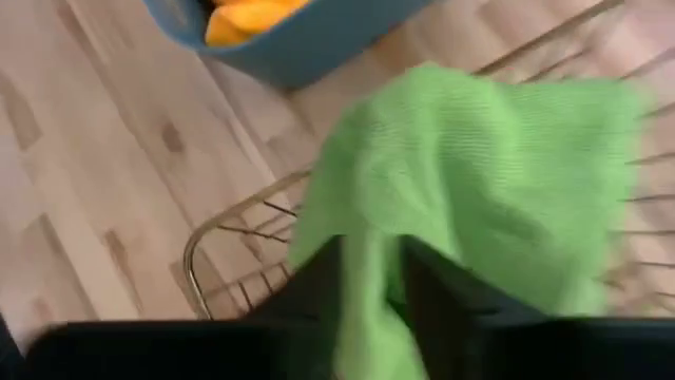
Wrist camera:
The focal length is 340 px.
The distance from pixel [419, 131] to the lime green towel located at [475, 179] is 0.032m.
The distance from pixel [172, 164] to pixel [442, 36] is 0.274m.
The distance from pixel [290, 121] to pixel [287, 150] is 0.026m.
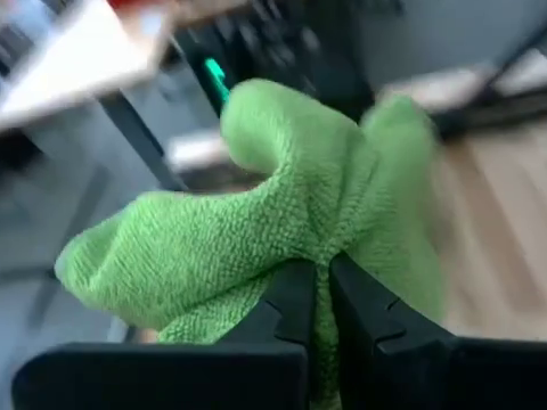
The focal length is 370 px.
The distance from pixel [186, 85] to the green towel located at [312, 244] is 3.133m.
The distance from pixel [16, 353] to pixel [90, 264] is 2.098m.
The distance from pixel [481, 163] to pixel [50, 321] is 1.993m.
